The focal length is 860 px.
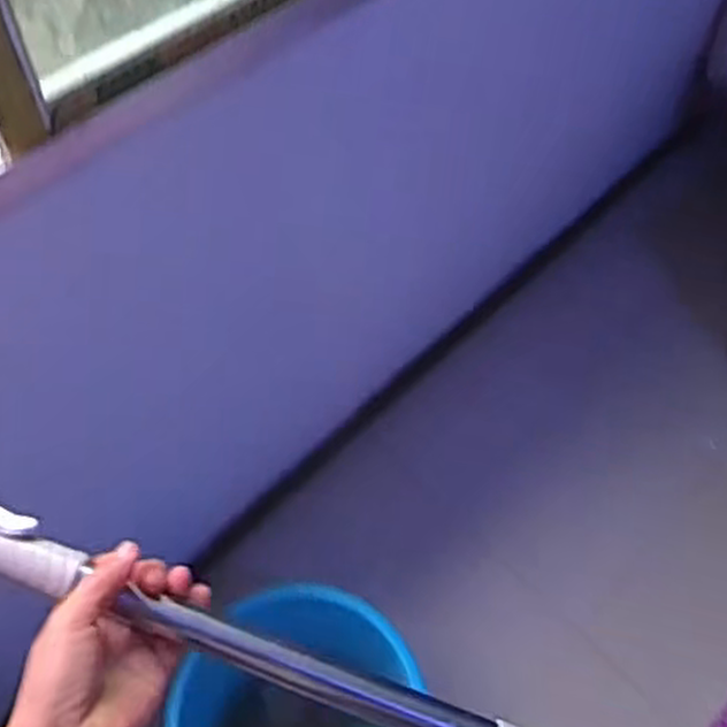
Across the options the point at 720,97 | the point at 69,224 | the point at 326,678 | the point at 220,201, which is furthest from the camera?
the point at 720,97

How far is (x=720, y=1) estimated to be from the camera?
1.724m

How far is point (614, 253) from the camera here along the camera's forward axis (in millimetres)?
1992

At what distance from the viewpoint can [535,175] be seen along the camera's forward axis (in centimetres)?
185.9

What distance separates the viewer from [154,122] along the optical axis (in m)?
1.233

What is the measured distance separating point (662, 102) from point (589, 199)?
0.846 ft

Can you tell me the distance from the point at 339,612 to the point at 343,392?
59.1 cm

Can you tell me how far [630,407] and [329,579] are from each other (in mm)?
835

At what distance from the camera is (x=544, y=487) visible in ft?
6.773

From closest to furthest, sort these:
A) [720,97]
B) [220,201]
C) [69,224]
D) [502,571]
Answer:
[69,224]
[220,201]
[720,97]
[502,571]

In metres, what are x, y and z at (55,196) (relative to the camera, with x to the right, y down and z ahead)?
(-0.439, -0.240, 1.205)

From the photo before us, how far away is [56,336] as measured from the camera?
1.278 meters

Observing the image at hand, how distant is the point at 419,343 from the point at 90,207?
0.877 meters

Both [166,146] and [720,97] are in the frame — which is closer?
[166,146]

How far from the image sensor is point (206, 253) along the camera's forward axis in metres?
1.454

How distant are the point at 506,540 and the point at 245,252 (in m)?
0.971

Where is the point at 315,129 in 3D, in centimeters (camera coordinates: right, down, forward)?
(-8.8, -43.1, 154.5)

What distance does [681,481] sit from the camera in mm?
1901

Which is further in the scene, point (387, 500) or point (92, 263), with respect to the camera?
point (387, 500)

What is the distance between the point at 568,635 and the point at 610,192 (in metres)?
0.991

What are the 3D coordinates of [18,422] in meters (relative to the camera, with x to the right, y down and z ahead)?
(-0.507, 0.084, 1.270)

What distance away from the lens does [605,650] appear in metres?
1.874

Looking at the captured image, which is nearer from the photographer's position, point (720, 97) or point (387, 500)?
point (720, 97)
